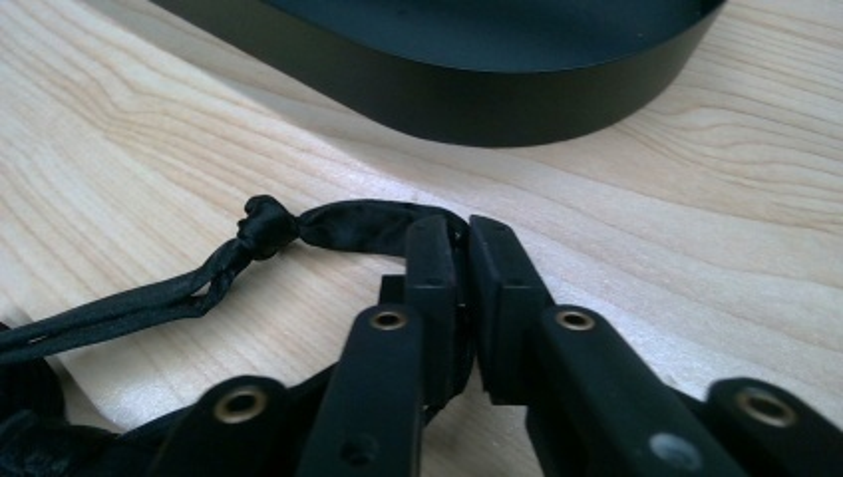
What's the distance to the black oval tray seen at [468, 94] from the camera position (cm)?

11.0 cm

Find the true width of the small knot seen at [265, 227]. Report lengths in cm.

1.2 cm

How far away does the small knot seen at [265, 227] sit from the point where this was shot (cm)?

9.5 cm

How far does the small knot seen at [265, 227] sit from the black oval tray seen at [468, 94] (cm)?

5.9 cm

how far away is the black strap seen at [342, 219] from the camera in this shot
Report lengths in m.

0.100 m

